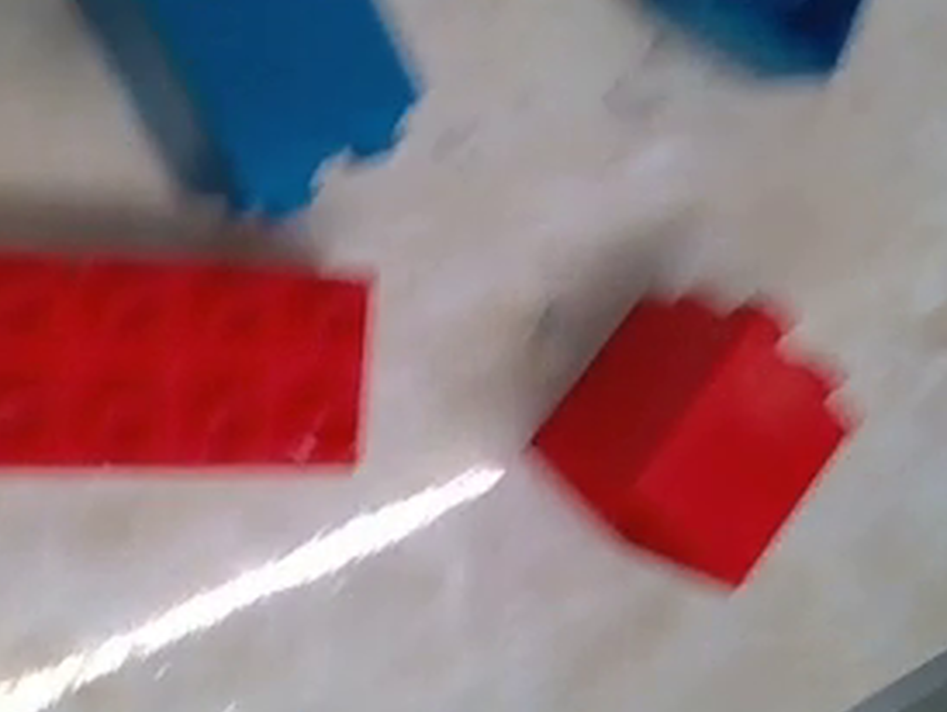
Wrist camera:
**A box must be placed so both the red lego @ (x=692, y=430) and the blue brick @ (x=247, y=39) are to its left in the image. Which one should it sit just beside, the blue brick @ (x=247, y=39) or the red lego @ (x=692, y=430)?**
the red lego

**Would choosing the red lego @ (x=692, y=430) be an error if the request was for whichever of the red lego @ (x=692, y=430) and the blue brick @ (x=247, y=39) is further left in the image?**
yes

